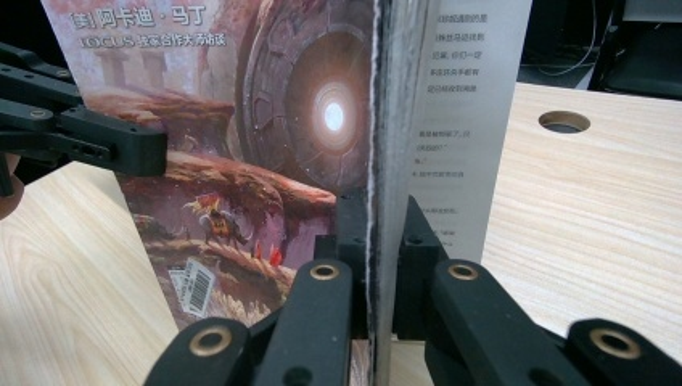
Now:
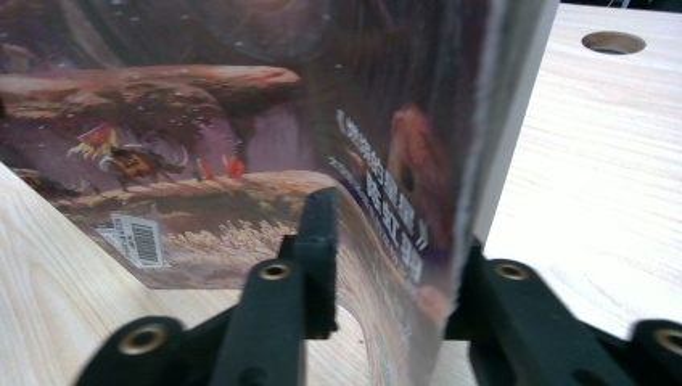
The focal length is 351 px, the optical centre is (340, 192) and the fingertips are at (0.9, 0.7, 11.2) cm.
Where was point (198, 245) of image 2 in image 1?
[231, 311]
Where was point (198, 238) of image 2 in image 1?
[234, 305]
